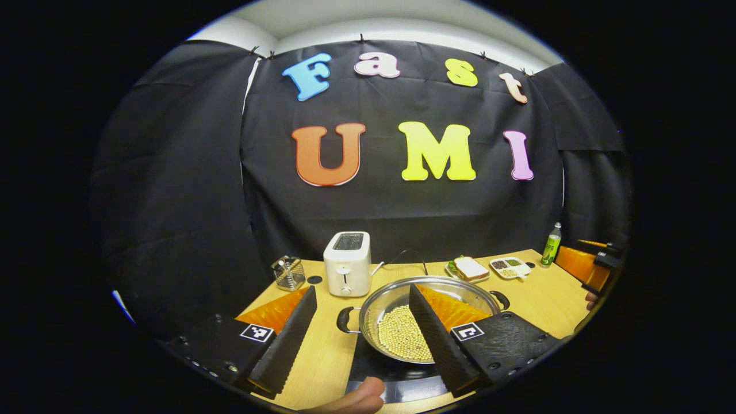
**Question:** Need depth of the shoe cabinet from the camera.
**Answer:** Not in this picture.

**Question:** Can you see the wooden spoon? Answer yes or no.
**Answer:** No.

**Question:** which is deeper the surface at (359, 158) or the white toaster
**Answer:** The surface at (359, 158).

